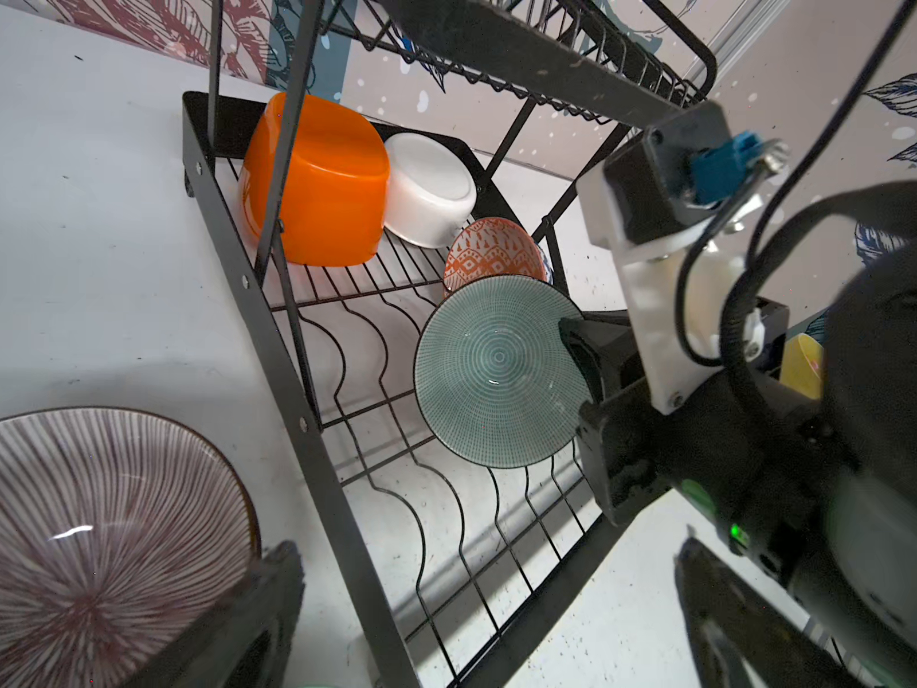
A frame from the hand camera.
Should the gripper move right or left so that it ends up closer to the dish rack seen at <304, 417>?
=> Left.
Given the fingertips' 40 centimetres straight-line range, does the green bowl seen at <496, 368> lie out of range?
=> No.
